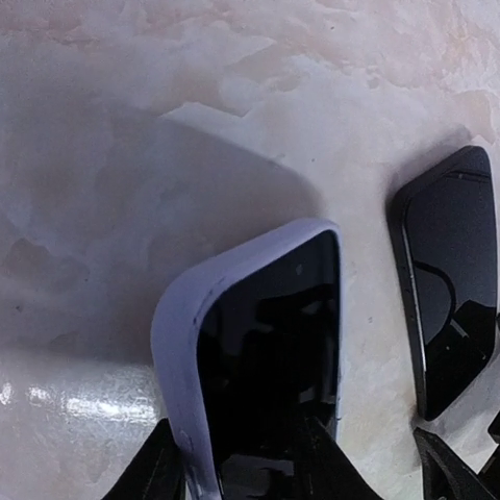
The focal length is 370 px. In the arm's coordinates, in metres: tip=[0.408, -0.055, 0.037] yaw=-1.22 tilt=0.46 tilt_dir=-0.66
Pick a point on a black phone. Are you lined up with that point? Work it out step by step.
Black phone: at (443, 228)
Spot straight below the gripper: (239, 432)
Gap right in the picture ≈ 0.104 m
Gap up in the picture ≈ 0.047 m
Picture right, in the arm's axes = (cos(yaw), sin(yaw)) = (cos(-1.22), sin(-1.22)) = (0.344, -0.939)
Picture up, in the arm's axes = (-sin(yaw), cos(yaw)) = (0.939, 0.344)
Move = gap right * picture right + gap up * picture up = 0.104 * (0.344, -0.939) + 0.047 * (0.939, 0.344) = (0.080, -0.081) m
Goal = tip + move = (0.408, -0.055) + (0.080, -0.081) = (0.488, -0.136) m
Distance to move = sqrt(0.080^2 + (-0.081)^2) = 0.114 m
Lined up (within 0.02 m)? 0.114 >= 0.02, so no
